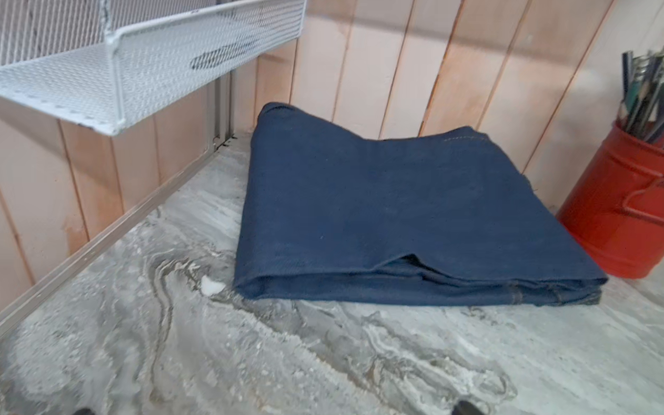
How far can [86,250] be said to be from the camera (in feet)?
1.088

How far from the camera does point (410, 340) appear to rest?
10.92 inches

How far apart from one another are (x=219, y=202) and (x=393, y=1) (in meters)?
0.309

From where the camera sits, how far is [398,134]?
52.3 centimetres

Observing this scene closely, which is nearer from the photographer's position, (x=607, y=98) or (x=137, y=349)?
(x=137, y=349)

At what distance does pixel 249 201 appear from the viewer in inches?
12.75

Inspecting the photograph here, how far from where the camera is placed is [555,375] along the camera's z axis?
0.280 metres

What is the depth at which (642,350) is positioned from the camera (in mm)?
321

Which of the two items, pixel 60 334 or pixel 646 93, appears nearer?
pixel 60 334

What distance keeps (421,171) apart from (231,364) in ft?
0.966

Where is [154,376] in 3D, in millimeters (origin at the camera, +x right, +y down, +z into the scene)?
(-113, 100, 205)

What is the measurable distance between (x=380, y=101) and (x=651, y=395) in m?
0.376

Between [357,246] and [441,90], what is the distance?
275 mm

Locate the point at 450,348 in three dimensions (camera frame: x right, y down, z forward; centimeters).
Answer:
(8.5, 9.9, 27.9)

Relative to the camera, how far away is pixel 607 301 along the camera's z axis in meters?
0.363

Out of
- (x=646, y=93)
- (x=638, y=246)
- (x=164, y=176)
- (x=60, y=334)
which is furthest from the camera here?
(x=164, y=176)

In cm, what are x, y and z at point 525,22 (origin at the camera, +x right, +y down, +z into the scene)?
(20.9, -19.1, 44.5)

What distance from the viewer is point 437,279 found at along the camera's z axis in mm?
312

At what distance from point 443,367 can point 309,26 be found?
41.1 centimetres

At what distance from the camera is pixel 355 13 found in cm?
46.5

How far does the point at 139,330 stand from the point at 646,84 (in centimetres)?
44.6

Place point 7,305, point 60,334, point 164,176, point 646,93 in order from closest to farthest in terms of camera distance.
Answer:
point 60,334, point 7,305, point 646,93, point 164,176

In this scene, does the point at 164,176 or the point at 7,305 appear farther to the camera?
the point at 164,176
